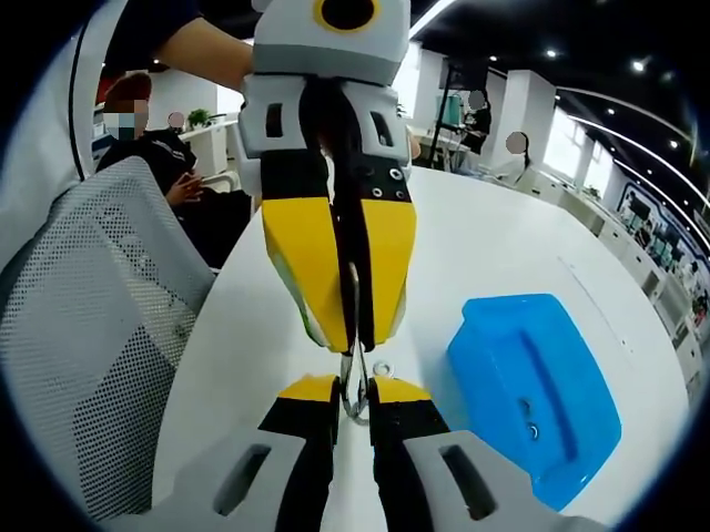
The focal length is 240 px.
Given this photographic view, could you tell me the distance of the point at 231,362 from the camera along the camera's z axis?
150 millimetres

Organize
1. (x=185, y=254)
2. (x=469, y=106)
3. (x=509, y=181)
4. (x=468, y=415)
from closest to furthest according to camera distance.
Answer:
(x=468, y=415) < (x=185, y=254) < (x=469, y=106) < (x=509, y=181)

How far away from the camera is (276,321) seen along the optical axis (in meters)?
0.19

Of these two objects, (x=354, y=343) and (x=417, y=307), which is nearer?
(x=354, y=343)

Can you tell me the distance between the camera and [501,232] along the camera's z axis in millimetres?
385

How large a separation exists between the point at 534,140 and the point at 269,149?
4.63m

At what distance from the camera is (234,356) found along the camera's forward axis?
0.507 ft

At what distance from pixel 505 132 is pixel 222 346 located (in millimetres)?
4621

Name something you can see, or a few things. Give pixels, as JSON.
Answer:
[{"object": "mesh chair", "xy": [101, 321]}]

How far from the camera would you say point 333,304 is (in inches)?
2.73

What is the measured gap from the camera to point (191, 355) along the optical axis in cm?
14.5

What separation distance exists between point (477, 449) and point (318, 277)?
0.07 meters

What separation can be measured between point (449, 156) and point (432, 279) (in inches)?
87.56

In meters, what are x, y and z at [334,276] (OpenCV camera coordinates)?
(-0.007, 0.002, 0.070)

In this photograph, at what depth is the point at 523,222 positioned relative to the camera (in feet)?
1.50

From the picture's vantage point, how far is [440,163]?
81.82 inches

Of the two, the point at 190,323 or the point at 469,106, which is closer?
the point at 190,323

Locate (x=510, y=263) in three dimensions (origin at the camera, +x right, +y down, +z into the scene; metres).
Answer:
(0.235, -0.012, 0.304)
